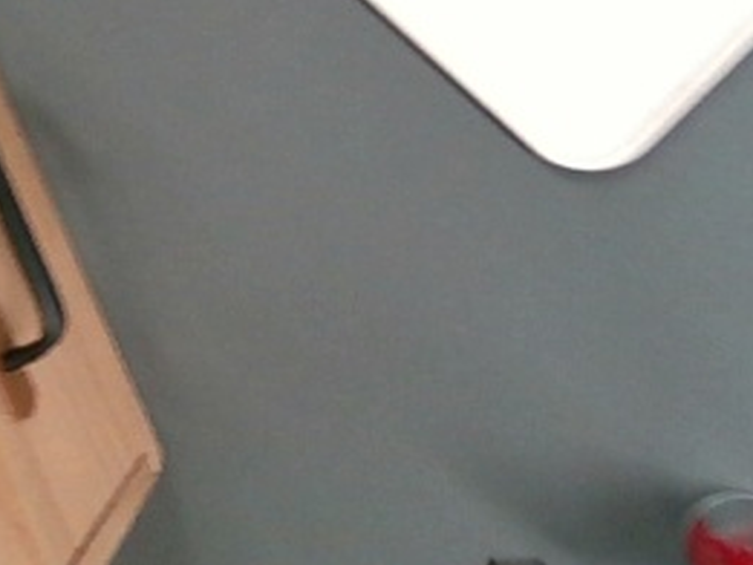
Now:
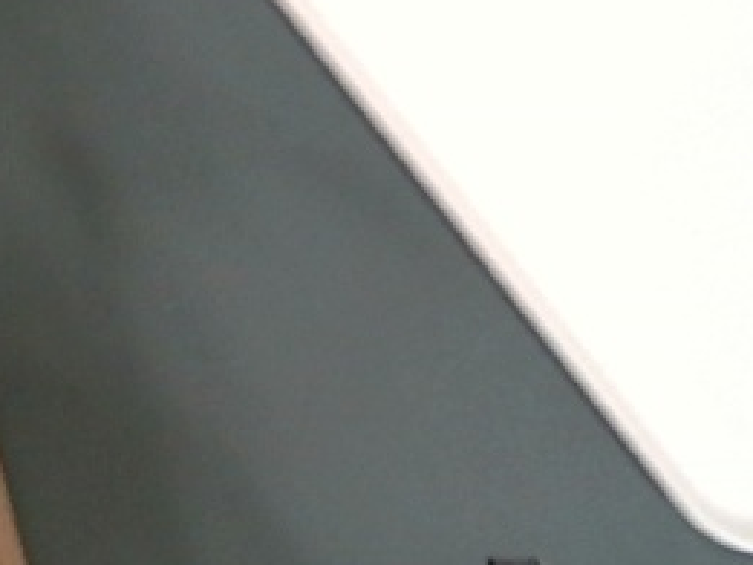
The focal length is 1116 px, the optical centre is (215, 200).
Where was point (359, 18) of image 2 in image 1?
out of view
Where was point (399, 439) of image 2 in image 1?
[345, 155]
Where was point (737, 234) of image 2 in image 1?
out of view
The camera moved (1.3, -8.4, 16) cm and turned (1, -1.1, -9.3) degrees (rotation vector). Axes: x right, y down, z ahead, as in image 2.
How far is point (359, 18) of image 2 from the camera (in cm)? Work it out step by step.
Same point in image 1: out of view, so can't triangulate
Depth by eye ≈ 36.7 cm
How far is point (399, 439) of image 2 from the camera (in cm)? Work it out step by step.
Same point in image 1: (345, 155)
Lens distortion: small
With the camera's turn undone = (345, 155) rotated by (-1, 1.1, 9.3) degrees = (371, 198)
Disparity in y = 198 - 439 = -241 px
Pixels from centre = 198 - 200 = -2 px
Depth = (focal length × move down - pixels from centre × move ahead) / disparity = (1116 × (-8.4) - (-2) × 16) / (-241) = (-9374.4 - (-32)) / (-241) = -9342.4 / (-241) = 38.8 cm
